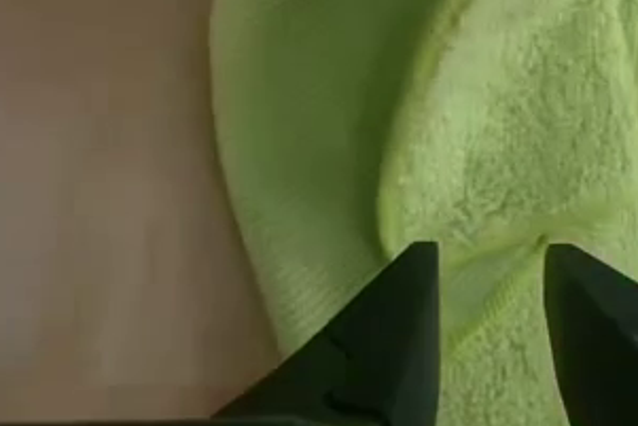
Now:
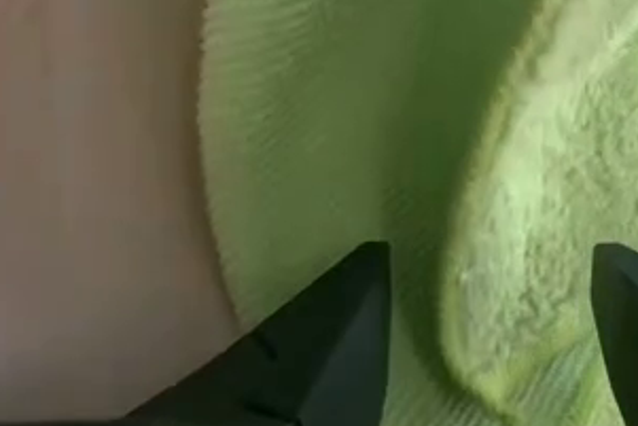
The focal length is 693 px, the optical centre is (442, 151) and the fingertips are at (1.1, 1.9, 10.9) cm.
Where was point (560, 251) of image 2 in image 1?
[497, 172]
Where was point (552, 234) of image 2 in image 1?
[491, 157]
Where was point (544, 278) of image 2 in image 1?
[479, 192]
